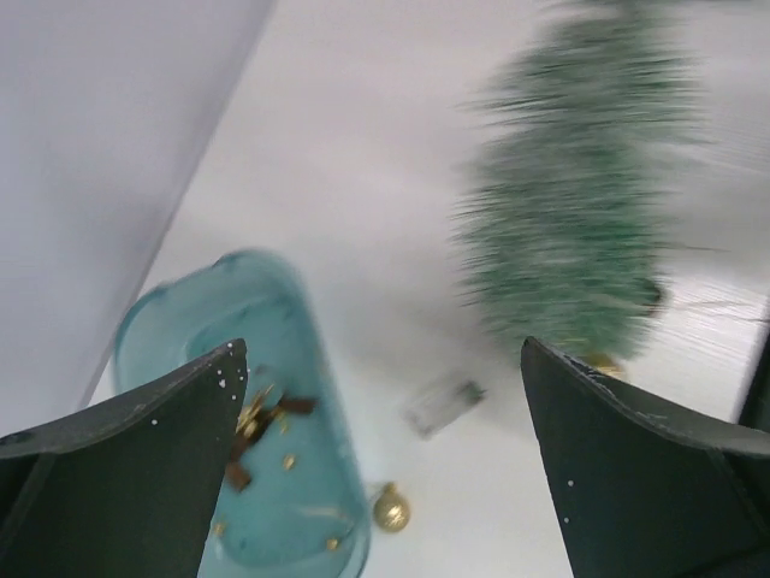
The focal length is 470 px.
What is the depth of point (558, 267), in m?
0.25
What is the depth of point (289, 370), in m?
0.56
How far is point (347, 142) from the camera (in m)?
0.61
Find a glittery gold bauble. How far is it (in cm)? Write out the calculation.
Position in the image: (391, 506)
Edge pixels: (375, 522), (404, 498)
Apparent size = √((404 − 375)² + (522 − 498)²) = 38 px
Real size ≈ 3.7 cm
Depth = focal length × real size / apparent size = 470 × 3.7 / 38 = 45.8 cm
